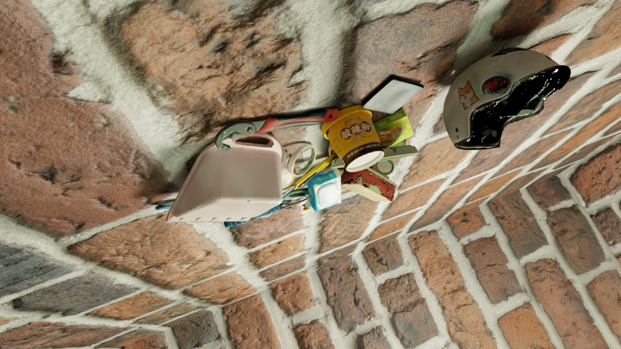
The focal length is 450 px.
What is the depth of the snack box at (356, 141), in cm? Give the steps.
Opposite edges: (330, 147), (376, 133)
True size: about 11.9 cm
Apparent size = sqrt((376 - 330)^2 + (147 - 133)^2) = 48 px
Depth = focal length * true size / apparent size = 450 * 11.9 / 48 = 111.6 cm
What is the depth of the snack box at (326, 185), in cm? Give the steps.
Opposite edges: (330, 170), (330, 205)
True size: about 10.8 cm
Apparent size = 205 - 170 = 35 px
Depth = focal length * true size / apparent size = 450 * 10.8 / 35 = 138.9 cm
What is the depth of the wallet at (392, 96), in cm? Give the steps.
Opposite edges: (361, 104), (423, 86)
True size: about 14.1 cm
Apparent size = sqrt((423 - 361)^2 + (104 - 86)^2) = 65 px
Depth = focal length * true size / apparent size = 450 * 14.1 / 65 = 97.6 cm
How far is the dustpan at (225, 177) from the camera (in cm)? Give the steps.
Opposite edges: (175, 200), (282, 200)
True size: about 23.8 cm
Apparent size = 282 - 175 = 107 px
Depth = focal length * true size / apparent size = 450 * 23.8 / 107 = 100.1 cm
